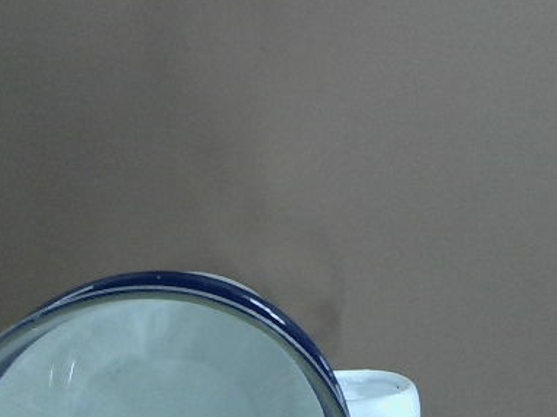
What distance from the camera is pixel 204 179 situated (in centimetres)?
29.7

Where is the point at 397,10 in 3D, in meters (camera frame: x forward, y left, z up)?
(0.302, -0.055, 0.091)

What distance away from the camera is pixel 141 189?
0.969 feet

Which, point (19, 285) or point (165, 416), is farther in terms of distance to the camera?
point (19, 285)

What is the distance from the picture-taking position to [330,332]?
11.69 inches

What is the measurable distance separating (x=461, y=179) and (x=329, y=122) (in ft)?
0.21

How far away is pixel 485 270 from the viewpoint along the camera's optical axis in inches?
11.85

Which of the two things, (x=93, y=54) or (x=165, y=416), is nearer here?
(x=165, y=416)

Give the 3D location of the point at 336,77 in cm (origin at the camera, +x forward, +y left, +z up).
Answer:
(30.0, -2.6, 5.9)

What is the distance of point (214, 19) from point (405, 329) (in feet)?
0.53

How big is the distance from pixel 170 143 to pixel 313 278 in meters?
0.09

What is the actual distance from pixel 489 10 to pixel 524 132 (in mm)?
60

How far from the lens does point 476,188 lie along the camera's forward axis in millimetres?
302

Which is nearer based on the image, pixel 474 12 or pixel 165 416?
pixel 165 416

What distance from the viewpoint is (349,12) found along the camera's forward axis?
0.30 metres

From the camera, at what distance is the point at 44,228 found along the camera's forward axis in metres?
0.29

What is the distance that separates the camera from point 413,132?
30.1 cm

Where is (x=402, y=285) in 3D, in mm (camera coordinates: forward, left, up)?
(299, -55, -34)

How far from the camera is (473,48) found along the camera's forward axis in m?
0.30

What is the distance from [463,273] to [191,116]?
0.14m

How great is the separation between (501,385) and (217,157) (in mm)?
161
